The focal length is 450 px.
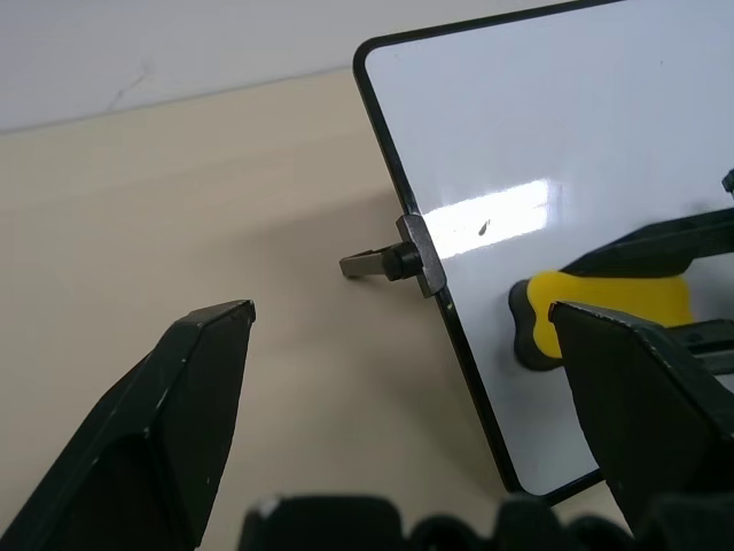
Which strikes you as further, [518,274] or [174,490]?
[518,274]

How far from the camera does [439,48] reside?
0.19 m

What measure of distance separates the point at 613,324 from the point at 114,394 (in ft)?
0.27

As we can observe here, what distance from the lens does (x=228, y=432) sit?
8.5 centimetres

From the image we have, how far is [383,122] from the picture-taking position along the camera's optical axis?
0.18 m

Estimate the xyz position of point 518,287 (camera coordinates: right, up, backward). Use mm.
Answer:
(58, -4, -172)

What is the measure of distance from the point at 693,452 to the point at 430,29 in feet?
0.59

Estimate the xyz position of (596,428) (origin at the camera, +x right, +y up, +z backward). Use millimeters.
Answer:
(44, -29, -86)

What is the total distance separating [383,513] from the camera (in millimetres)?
56

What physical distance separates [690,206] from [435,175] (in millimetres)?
116

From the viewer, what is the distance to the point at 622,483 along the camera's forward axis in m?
0.08

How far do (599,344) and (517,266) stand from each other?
93mm

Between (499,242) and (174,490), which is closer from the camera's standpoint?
(174,490)

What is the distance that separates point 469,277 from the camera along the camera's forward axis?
172 millimetres

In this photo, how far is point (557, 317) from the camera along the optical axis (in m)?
0.10

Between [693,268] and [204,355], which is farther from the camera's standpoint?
[693,268]

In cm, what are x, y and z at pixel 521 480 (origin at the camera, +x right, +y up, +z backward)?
(5.6, -7.4, -16.4)

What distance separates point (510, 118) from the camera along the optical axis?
0.619 ft

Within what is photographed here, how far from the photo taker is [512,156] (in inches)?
7.29

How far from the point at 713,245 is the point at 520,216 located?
71 mm
